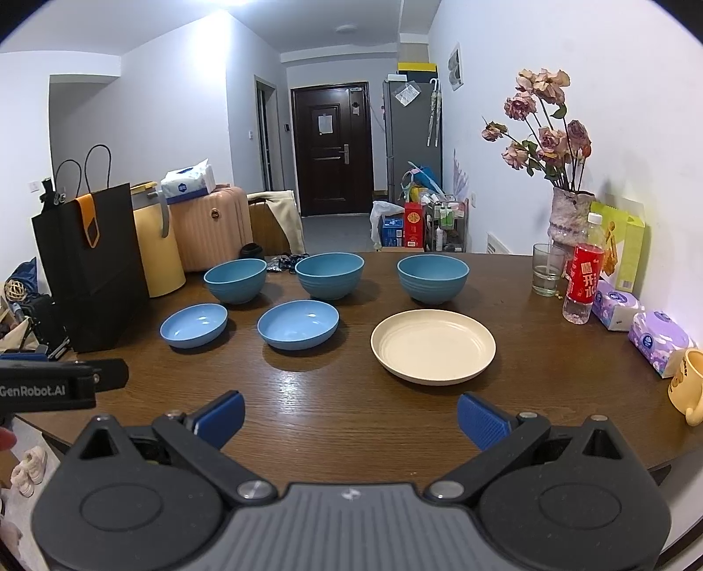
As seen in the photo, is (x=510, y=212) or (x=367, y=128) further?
(x=367, y=128)

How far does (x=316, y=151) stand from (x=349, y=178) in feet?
2.329

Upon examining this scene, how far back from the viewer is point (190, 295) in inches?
30.94

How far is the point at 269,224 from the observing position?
1105mm

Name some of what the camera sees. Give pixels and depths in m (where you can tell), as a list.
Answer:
- yellow mug [687,383]
- glass [544,269]
- red-labelled bottle [583,280]: 0.519 m
- cream plate [433,346]: 0.524 m

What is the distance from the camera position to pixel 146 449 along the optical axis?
74 mm

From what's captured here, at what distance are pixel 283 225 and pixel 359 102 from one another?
4.446m

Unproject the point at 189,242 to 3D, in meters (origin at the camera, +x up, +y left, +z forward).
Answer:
(0.218, 0.489, 0.867)

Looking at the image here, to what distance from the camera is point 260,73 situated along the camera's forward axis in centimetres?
312.8

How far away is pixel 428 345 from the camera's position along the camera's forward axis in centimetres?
52.8

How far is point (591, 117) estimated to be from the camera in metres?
0.604

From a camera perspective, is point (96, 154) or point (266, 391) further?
point (96, 154)

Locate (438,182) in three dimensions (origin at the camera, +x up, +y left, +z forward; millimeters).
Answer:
(1377, -879, 3105)

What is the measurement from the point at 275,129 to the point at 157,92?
1961 mm

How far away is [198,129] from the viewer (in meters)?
2.526

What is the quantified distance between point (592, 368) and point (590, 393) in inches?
2.82

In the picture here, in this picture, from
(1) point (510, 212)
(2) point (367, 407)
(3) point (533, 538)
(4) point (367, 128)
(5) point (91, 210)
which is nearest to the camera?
(3) point (533, 538)

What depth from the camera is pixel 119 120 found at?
94.04 inches
